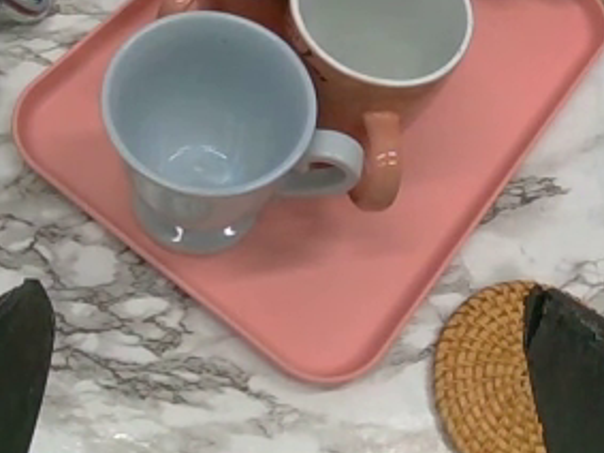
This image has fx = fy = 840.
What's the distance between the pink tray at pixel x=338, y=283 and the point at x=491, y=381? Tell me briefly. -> It's about 89 millimeters.
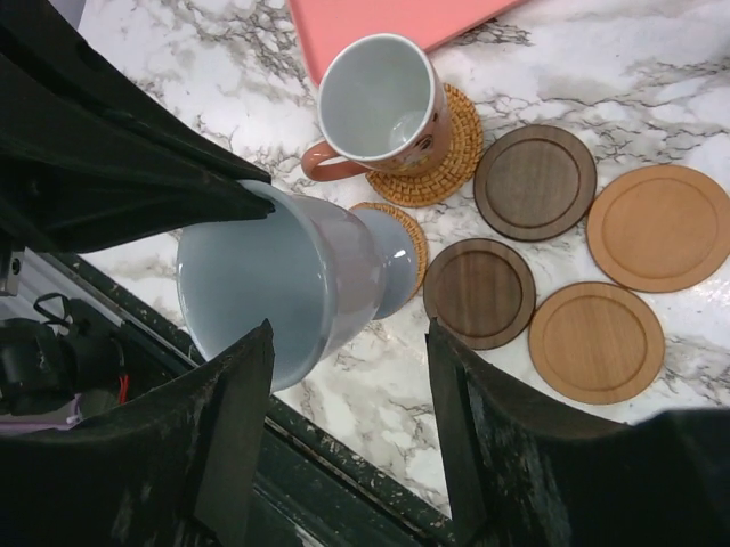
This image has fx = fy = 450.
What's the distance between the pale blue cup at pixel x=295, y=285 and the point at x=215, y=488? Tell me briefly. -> It's about 141 millimeters.
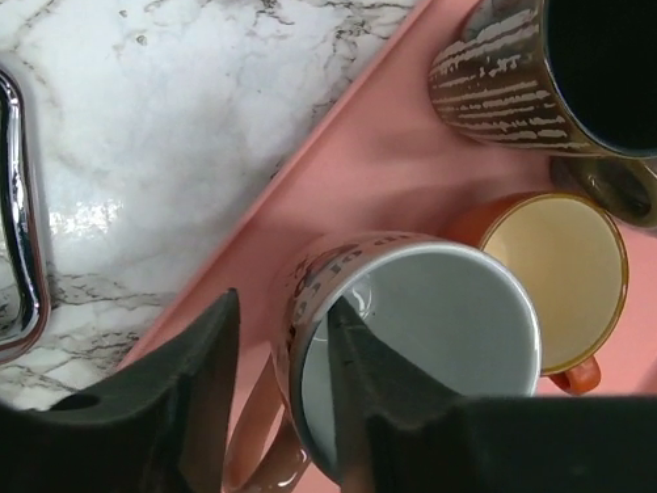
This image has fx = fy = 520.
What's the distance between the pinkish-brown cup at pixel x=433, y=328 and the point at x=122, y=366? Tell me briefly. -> It's about 112 millimeters.
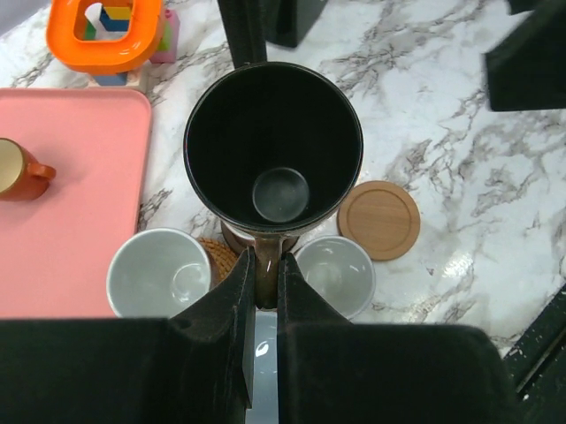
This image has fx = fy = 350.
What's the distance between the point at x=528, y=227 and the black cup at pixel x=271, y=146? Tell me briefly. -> It's about 344 millimeters.
